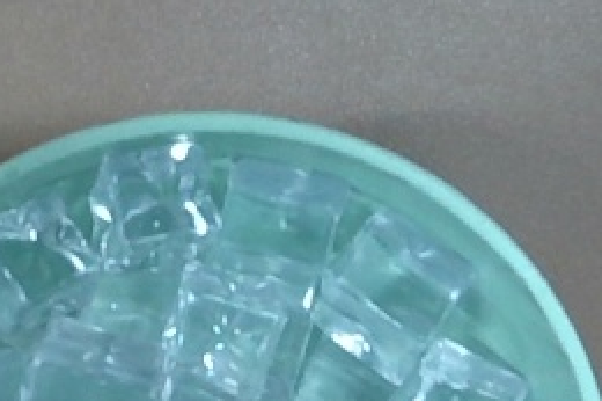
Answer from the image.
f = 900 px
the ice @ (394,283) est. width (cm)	2
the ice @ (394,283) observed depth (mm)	163
